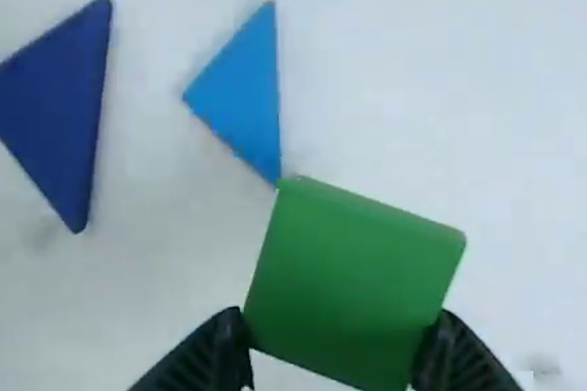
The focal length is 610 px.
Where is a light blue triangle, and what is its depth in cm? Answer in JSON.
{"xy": [241, 90], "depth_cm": 15.6}
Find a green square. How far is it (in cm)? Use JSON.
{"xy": [353, 280], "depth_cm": 12.0}
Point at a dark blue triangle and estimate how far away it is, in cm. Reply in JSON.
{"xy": [48, 98], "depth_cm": 16.2}
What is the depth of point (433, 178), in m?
0.168
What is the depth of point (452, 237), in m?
0.116
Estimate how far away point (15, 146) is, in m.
0.168
